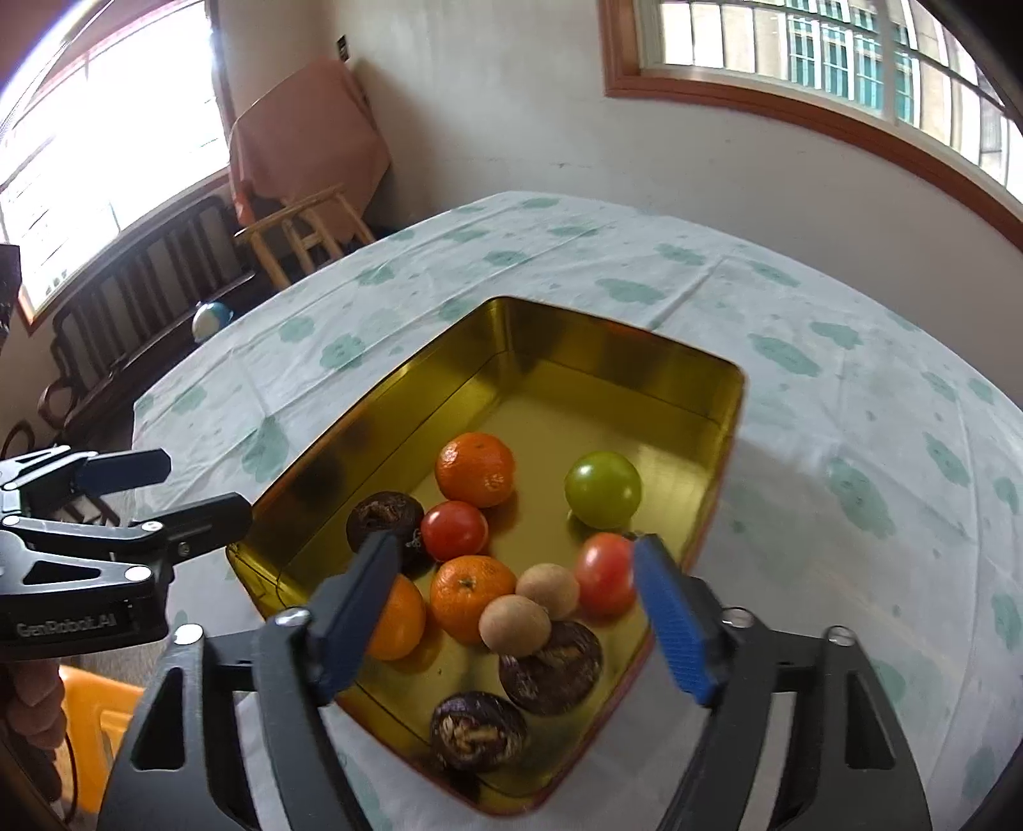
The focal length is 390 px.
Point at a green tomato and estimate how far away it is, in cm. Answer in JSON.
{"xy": [603, 489], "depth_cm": 17.2}
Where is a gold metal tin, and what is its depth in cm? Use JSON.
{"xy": [575, 358], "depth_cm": 26.1}
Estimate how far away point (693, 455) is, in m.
0.21
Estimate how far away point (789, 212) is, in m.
0.64
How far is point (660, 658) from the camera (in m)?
0.14
